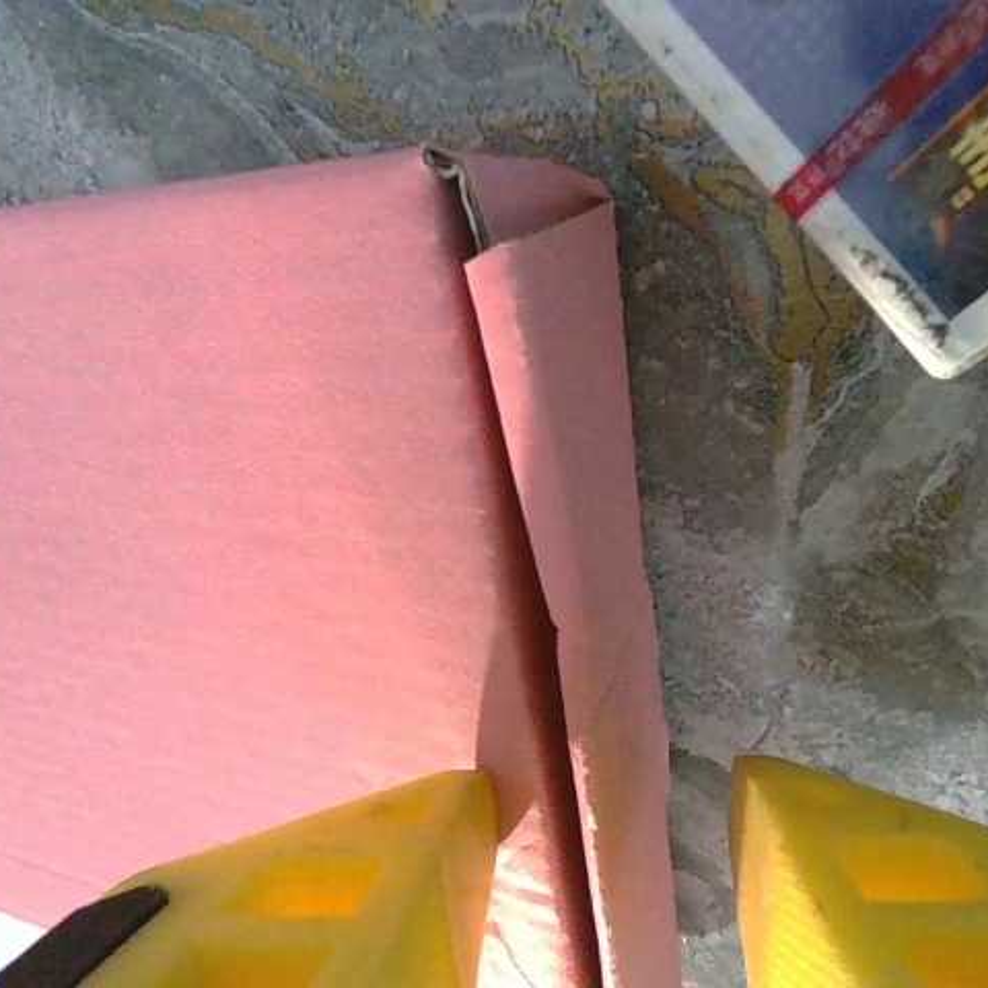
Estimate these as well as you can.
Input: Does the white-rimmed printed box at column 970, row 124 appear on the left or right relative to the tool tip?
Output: That's right.
